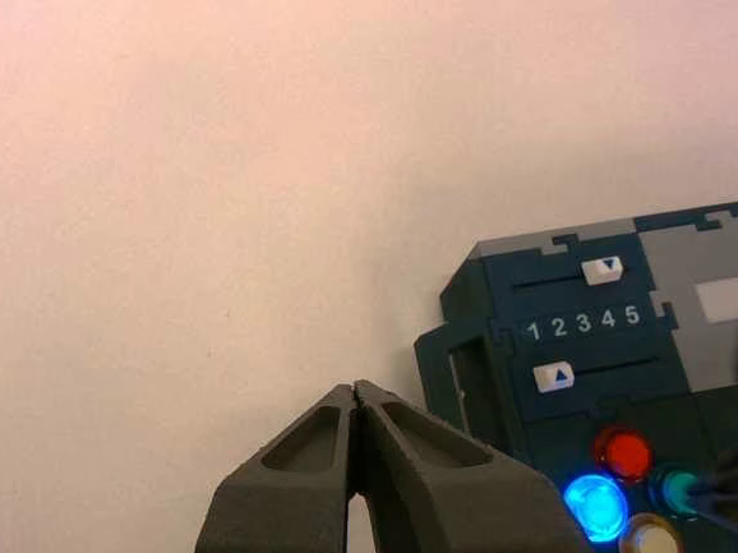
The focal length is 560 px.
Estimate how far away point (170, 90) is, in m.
0.462
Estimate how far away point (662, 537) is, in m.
0.283
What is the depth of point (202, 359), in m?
0.403
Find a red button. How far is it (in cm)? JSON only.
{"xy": [622, 450], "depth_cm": 29.5}
